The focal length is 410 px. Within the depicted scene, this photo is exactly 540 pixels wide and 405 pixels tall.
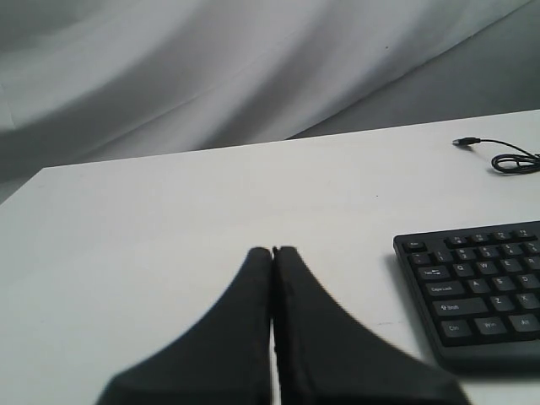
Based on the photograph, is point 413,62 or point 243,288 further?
point 413,62

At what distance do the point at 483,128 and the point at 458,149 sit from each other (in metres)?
0.09

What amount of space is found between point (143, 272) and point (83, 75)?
0.63 meters

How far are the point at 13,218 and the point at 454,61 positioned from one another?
2.925 feet

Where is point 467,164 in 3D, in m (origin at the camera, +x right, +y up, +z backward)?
(0.252, 0.025, -0.532)

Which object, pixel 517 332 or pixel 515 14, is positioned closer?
pixel 517 332

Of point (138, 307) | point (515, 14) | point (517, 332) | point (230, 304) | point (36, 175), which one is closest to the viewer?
point (230, 304)

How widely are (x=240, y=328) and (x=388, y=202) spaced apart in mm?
431

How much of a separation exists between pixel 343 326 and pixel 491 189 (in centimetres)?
46.7

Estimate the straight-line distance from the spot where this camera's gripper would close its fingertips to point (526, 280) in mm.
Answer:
274

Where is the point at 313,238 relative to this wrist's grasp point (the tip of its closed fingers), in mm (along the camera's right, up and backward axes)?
(47, -27, -325)

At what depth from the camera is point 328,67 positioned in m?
0.93

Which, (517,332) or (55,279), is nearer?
(517,332)

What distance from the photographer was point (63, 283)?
0.44 meters

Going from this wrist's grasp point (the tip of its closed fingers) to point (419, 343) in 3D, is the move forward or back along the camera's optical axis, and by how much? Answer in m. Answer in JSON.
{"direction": "forward", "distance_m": 0.192}

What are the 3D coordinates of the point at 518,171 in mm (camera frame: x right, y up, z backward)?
(297, 14, -498)

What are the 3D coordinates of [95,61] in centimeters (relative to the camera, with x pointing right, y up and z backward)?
(-36.7, 26.1, -89.1)

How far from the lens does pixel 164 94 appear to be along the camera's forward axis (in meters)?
0.94

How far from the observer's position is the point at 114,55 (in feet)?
2.91

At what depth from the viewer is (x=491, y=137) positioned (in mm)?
595

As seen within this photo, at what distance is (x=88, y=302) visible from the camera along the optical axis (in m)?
0.41

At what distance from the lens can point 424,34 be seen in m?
0.89

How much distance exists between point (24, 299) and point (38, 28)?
2.163 ft

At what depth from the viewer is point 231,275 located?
40.8 cm

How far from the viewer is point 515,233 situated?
0.36m

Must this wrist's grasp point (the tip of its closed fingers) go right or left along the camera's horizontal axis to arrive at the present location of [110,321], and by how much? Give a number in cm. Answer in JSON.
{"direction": "left", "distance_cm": 14.6}

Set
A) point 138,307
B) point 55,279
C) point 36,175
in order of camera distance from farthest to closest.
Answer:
point 36,175
point 55,279
point 138,307
